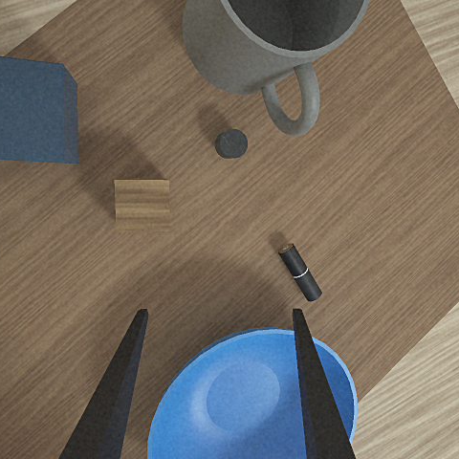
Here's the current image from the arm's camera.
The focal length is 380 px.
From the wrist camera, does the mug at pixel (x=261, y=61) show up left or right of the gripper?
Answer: To reach the mug at pixel (x=261, y=61), the hand has to go right.
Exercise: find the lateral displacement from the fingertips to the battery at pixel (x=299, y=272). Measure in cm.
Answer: The side-to-side move that centers the gripper on the battery at pixel (x=299, y=272) is 5.3 cm to the right.
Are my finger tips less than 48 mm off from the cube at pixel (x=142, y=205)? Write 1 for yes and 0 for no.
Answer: 0
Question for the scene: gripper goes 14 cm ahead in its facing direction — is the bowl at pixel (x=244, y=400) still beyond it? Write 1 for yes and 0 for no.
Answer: 0
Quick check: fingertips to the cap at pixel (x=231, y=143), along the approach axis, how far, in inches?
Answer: The axial distance from the jaws to the cap at pixel (x=231, y=143) is 5.9 in.
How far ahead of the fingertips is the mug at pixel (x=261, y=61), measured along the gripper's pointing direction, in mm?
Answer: Looking down the gripper's axis, the fingertips are behind the mug at pixel (x=261, y=61) by 113 mm.
